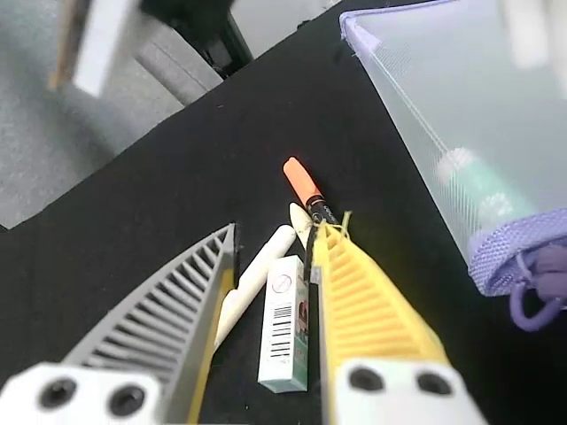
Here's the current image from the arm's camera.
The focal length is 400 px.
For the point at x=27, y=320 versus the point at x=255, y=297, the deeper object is the point at x=27, y=320.
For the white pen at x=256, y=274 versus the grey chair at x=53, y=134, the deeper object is the grey chair.
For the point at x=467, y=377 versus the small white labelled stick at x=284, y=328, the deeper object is the small white labelled stick at x=284, y=328.
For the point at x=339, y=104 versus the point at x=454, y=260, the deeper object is the point at x=339, y=104.
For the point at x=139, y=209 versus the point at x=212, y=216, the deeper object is the point at x=139, y=209.
